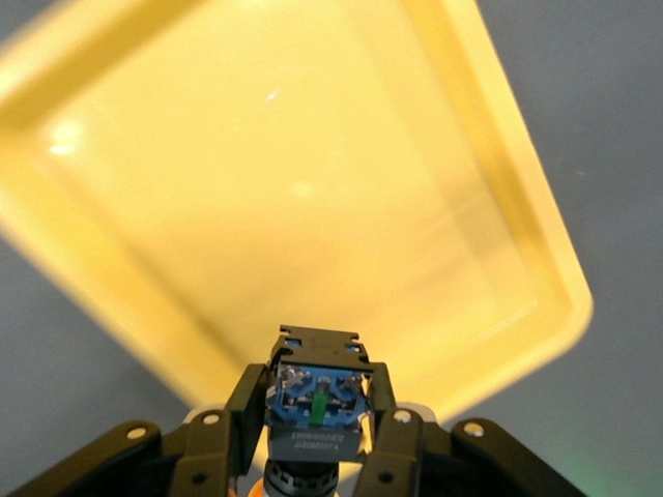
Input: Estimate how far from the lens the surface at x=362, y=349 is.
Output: 15.1 centimeters
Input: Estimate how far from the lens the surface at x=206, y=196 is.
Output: 24.0 centimeters
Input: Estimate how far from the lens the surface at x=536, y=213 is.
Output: 24.7 centimeters
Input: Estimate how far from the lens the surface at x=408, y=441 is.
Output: 10.4 centimeters
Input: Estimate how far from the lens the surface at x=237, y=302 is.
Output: 26.9 centimeters
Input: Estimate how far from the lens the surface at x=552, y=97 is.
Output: 24.7 centimeters
